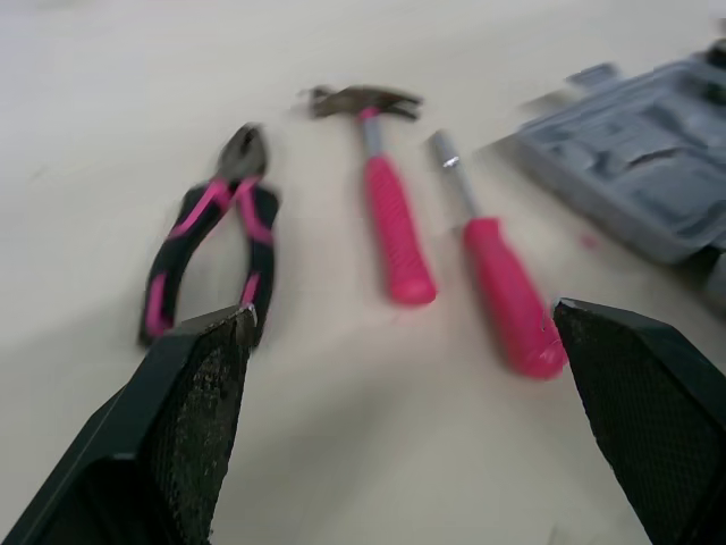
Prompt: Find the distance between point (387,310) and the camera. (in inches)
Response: approximately 7.8 inches

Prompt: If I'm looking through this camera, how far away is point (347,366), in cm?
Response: approximately 17.9 centimetres

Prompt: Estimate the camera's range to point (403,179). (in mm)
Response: approximately 253 millimetres

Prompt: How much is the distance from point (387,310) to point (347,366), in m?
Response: approximately 0.032 metres

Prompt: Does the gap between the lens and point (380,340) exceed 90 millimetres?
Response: yes

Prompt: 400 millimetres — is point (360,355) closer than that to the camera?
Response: yes

